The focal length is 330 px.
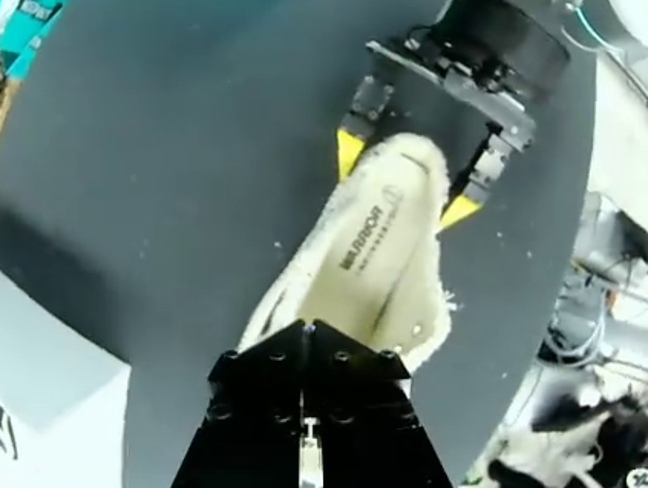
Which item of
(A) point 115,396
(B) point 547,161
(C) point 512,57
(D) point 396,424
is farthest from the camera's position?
(B) point 547,161

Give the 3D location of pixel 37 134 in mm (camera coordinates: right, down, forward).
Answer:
(-315, -110, 236)

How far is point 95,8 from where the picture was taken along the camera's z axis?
0.23m

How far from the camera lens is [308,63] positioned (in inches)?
9.87

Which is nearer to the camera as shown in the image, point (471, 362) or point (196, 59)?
point (196, 59)

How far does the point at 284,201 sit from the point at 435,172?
12.0 cm

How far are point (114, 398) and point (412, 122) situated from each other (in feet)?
1.24

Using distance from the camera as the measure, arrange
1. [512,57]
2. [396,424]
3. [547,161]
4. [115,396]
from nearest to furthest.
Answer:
1. [396,424]
2. [512,57]
3. [115,396]
4. [547,161]

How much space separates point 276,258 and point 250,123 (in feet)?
0.37

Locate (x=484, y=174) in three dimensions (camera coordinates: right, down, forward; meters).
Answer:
(0.117, -0.048, 0.211)

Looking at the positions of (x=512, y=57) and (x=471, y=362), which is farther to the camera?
(x=471, y=362)

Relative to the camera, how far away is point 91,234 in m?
0.25

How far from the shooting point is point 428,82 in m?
0.26

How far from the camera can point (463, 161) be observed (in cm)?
26.4

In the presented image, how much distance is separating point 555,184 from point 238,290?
0.33m

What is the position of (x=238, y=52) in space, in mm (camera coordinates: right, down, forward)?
(-76, -169, 246)

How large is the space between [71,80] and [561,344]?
130.9 cm

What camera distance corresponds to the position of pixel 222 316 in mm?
260

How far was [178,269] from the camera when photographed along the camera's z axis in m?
0.26

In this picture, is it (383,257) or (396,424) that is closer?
(396,424)

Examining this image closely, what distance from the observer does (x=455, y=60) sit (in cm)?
16.2

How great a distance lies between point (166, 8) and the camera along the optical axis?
9.32 inches

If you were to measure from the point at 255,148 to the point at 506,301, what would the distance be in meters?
0.27
